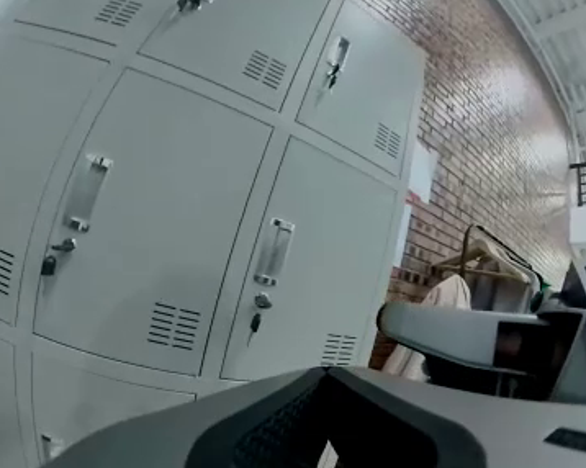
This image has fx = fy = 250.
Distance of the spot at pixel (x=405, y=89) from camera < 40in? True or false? True
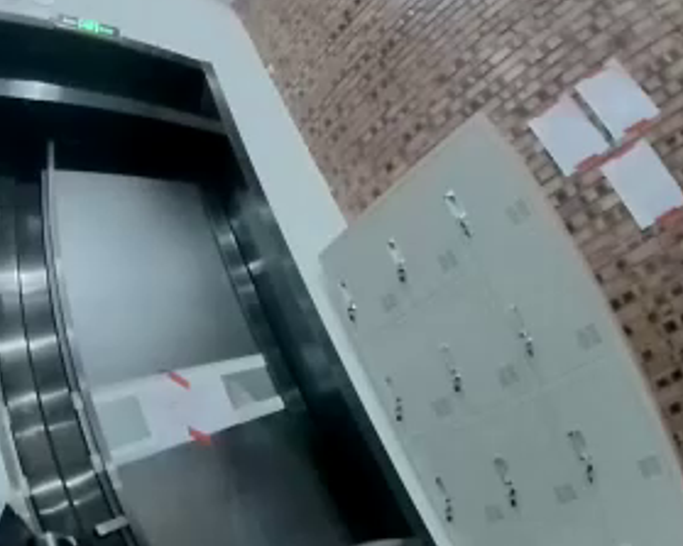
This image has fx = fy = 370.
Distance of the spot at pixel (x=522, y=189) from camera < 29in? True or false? False
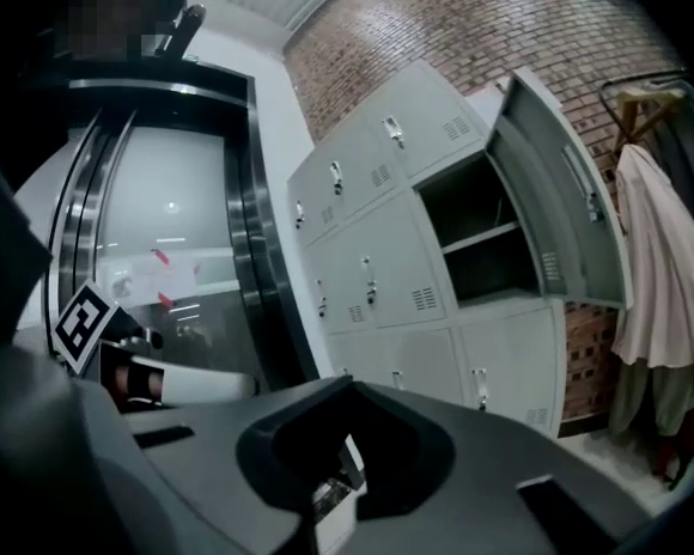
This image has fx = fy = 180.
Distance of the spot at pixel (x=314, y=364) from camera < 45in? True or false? True
